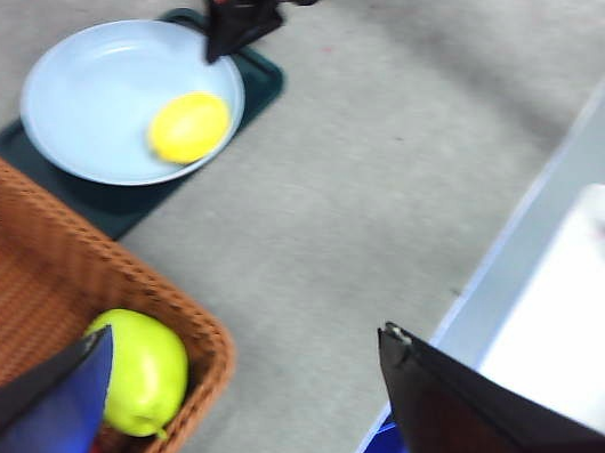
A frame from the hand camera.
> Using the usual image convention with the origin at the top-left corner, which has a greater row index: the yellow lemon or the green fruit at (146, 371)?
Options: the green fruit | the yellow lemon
the green fruit
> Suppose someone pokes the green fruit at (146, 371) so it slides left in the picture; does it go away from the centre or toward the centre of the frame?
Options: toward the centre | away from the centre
away from the centre
